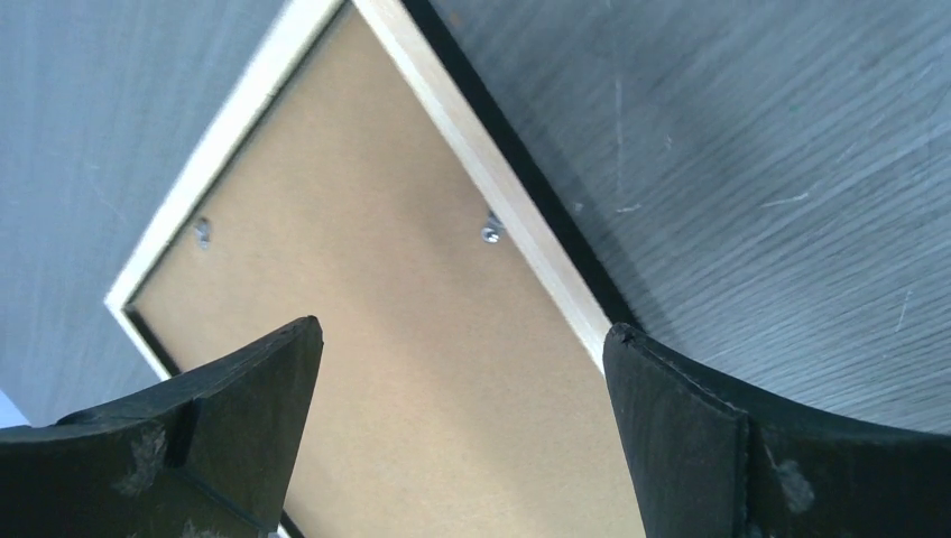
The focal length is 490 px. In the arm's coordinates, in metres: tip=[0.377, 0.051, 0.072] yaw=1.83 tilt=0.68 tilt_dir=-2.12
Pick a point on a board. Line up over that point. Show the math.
Board: pixel (370, 336)
Going straight down, the gripper lands at: (533, 268)
Offset right in the picture: about -0.091 m
Offset up in the picture: about -0.058 m
Picture right, in the arm's axes = (cos(yaw), sin(yaw)) = (cos(1.83), sin(1.83)) = (-0.256, 0.967)
Picture up, in the arm's axes = (-sin(yaw), cos(yaw)) = (-0.967, -0.256)
Move = offset right * picture right + offset up * picture up = -0.091 * (-0.256, 0.967) + (-0.058) * (-0.967, -0.256) = (0.079, -0.073) m
Target = tip + move = (0.377, 0.051) + (0.079, -0.073) = (0.456, -0.022) m
Length of the move = sqrt(0.079^2 + (-0.073)^2) = 0.108 m
Lined up before moving (within 0.02 m)? 0.108 >= 0.02, so no
